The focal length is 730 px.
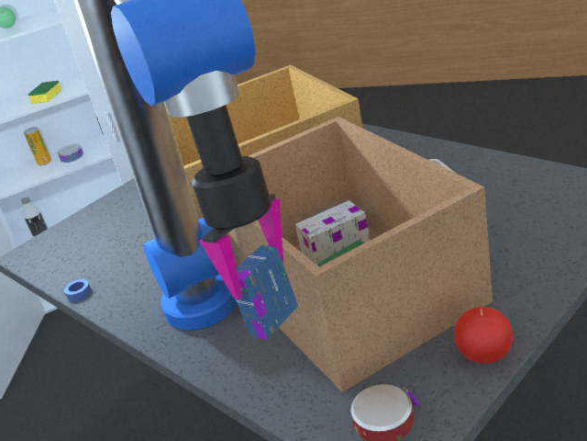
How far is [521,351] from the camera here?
1082mm

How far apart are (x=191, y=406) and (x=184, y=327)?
3.191 ft

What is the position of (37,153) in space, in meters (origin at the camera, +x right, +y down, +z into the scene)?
(-0.918, -0.238, 2.613)

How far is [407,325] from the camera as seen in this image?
1.10 meters

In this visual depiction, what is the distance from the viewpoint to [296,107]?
171.8 cm

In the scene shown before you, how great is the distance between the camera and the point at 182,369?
1200 mm

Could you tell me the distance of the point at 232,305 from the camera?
4.265 ft

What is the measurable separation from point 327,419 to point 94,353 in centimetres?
161.3

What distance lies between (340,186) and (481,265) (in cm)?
38.6

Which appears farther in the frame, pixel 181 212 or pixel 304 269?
pixel 181 212

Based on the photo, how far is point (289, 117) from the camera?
1.72 metres

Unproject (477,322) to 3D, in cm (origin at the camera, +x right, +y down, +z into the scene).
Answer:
(26.6, 14.6, 104.4)

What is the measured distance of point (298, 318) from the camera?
112.1 centimetres

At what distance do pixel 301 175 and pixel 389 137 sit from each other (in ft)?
1.49

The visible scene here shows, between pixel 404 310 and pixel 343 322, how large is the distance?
0.11 m

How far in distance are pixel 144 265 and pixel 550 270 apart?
788mm

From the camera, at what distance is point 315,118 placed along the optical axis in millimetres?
1411

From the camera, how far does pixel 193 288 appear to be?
1.27 m

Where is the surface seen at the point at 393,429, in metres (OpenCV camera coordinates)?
(0.133, 0.280, 0.970)
